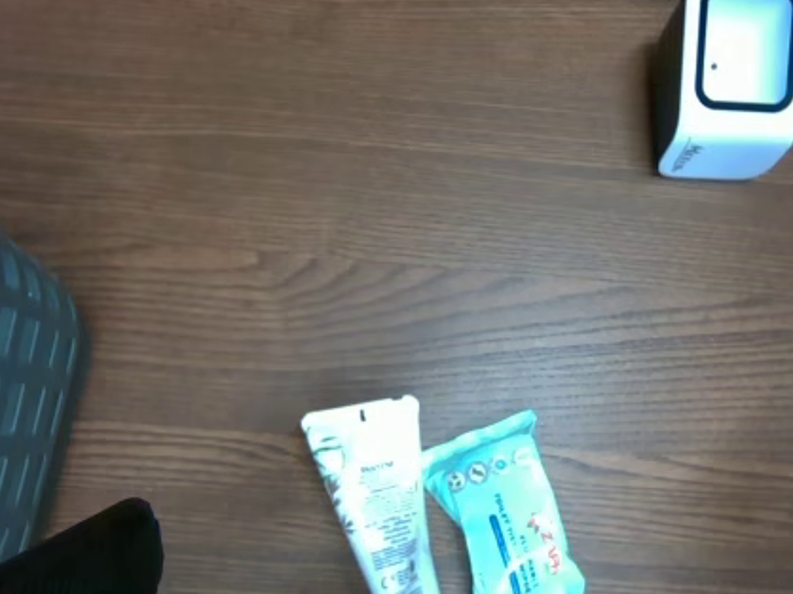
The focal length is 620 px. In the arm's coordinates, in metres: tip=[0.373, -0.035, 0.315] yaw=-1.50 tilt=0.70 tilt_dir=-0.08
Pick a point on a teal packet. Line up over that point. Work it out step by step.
Teal packet: at (484, 477)
Where the gripper would land: (412, 482)
Error right in the picture ≈ 0.045 m
Error up in the picture ≈ 0.004 m
Picture right, in the arm's axes = (cos(yaw), sin(yaw)) = (cos(-1.50), sin(-1.50)) = (0.071, -0.997)
Picture up, in the arm's axes = (-sin(yaw), cos(yaw)) = (0.997, 0.071)
Move = error right × picture right + error up × picture up = 0.045 × (0.071, -0.997) + 0.004 × (0.997, 0.071) = (0.007, -0.045) m
New position = tip + move = (0.373, -0.035) + (0.007, -0.045) = (0.380, -0.080) m
Distance to move = √(0.007² + (-0.045)²) = 0.046 m
Lined up before moving (within 0.02 m)? 0.046 ≥ 0.02, so no
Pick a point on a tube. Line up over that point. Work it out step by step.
Tube: at (363, 437)
Where the gripper would land: (412, 482)
Error right in the picture ≈ -0.031 m
Error up in the picture ≈ 0.027 m
Picture right, in the arm's axes = (cos(yaw), sin(yaw)) = (cos(-1.50), sin(-1.50)) = (0.071, -0.997)
Picture up, in the arm's axes = (-sin(yaw), cos(yaw)) = (0.997, 0.071)
Move = error right × picture right + error up × picture up = -0.031 × (0.071, -0.997) + 0.027 × (0.997, 0.071) = (0.025, 0.033) m
New position = tip + move = (0.373, -0.035) + (0.025, 0.033) = (0.398, -0.002) m
Distance to move = √(0.025² + 0.033²) = 0.041 m
Lined up before moving (within 0.02 m)? 0.041 ≥ 0.02, so no
